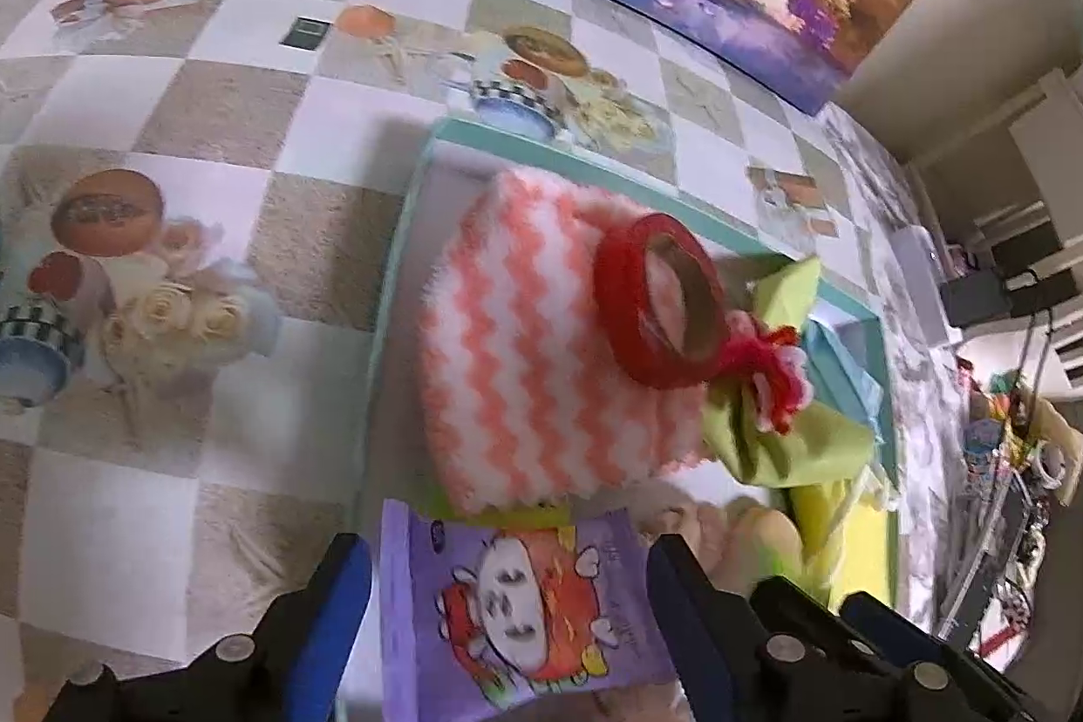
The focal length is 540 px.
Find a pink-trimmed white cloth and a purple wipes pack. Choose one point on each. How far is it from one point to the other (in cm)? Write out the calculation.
Pink-trimmed white cloth: pixel (534, 415), depth: about 16.6 cm
Purple wipes pack: pixel (490, 620), depth: about 13.5 cm
Offset across the image: about 5.6 cm
Depth offset = 16.6 - 13.5 = 3.1 cm
Straight-line distance = sqrt(offset across the image^2 + depth offset^2) = sqrt(5.6^2 + 3.1^2) = 6.4 cm
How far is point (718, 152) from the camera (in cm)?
29.9
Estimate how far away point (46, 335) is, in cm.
14.1
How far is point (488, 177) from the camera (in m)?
0.217
